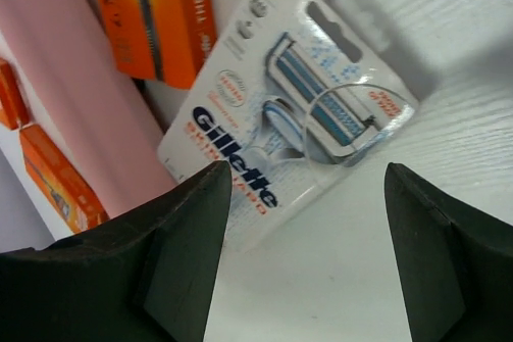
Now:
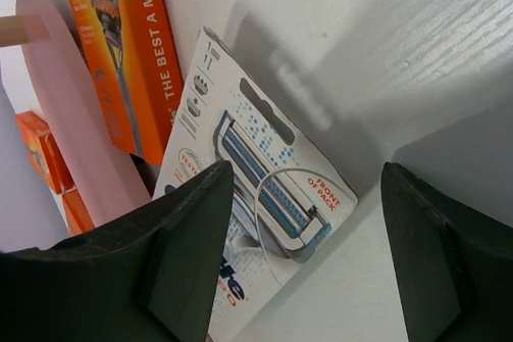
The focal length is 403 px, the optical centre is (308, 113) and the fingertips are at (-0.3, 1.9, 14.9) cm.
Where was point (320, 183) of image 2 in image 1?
[382, 95]
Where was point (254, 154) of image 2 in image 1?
[313, 72]
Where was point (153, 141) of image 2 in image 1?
[182, 65]
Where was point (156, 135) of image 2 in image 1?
[188, 58]
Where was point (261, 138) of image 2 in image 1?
[324, 57]
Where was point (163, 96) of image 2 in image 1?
[195, 20]
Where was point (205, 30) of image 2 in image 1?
out of view
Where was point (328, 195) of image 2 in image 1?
[389, 105]
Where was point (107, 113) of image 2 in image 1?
[116, 38]
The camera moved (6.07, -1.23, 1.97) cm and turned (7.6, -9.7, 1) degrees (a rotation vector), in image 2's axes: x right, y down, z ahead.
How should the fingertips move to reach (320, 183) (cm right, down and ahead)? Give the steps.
Same point in image 1: (382, 95)
Lens distortion: small
With the camera's turn undone = (382, 95) rotated by (-7.6, 9.7, -1) degrees = (456, 147)
Parallax in x = 456 - 320 = 136 px
Pixels from centre = 456 - 308 = 148 px
Depth = (focal length * move right - pixels from centre * move ahead) / parallax = (403 * 6.07 - 148 * 1.97) / 136 = (2446.21 - 291.56) / 136 = 2154.65 / 136 = 15.8 cm
Right of the camera = (x - centre x) * depth / focal length = (320 - 308) * 15.8 / 403 = 0.5 cm
Down from the camera = (y - centre y) * depth / focal length = (183 - 113) * 15.8 / 403 = 2.7 cm
Offset = (right, down, depth) - fingertips = (0.5, 2.7, 15.8) - (-0.3, 1.9, 14.9) = (0.8, 0.8, 0.9) cm
Would the fingertips close on that exact spot? maybe
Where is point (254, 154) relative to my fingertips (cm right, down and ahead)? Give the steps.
Same point in image 1: (313, 72)
Lens distortion: small
With the camera's turn undone = (313, 72) rotated by (-7.6, 9.7, -1) degrees = (382, 125)
Parallax in x = 382 - 254 = 128 px
Pixels from centre = 382 - 308 = 74 px
Depth = (focal length * move right - pixels from centre * move ahead) / parallax = (403 * 6.07 - 74 * 1.97) / 128 = (2446.21 - 145.78) / 128 = 2300.43 / 128 = 18.0 cm
Right of the camera = (x - centre x) * depth / focal length = (254 - 308) * 18.0 / 403 = -2.4 cm
Down from the camera = (y - centre y) * depth / focal length = (154 - 113) * 18.0 / 403 = 1.8 cm
Offset = (right, down, depth) - fingertips = (-2.4, 1.8, 18.0) - (-0.3, 1.9, 14.9) = (-2.1, -0.1, 3.1) cm
Would the fingertips close on that exact spot? no
